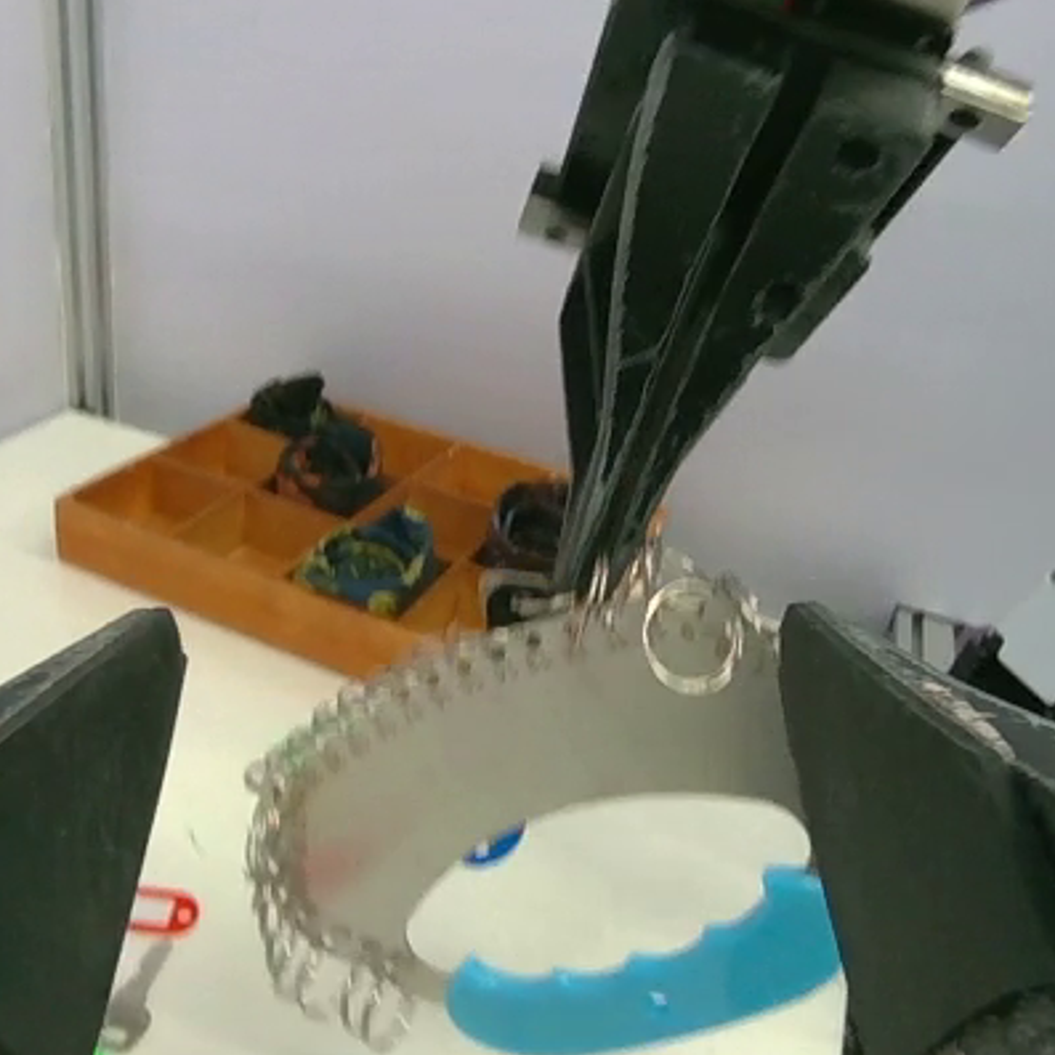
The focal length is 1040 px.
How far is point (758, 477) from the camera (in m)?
0.788
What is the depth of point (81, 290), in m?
0.918
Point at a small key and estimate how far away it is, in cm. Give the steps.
Pixel: (131, 1011)
Opposite edges: (119, 1050), (147, 951)
Span in pixels = √((147 - 119)² + (1050 - 951)²) = 103 px
Physical span ≈ 4.2 cm
Distance from the camera = focal length × physical span / span in pixels = 1040 × 4.2 / 103 = 42.4 cm
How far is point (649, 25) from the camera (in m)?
0.191
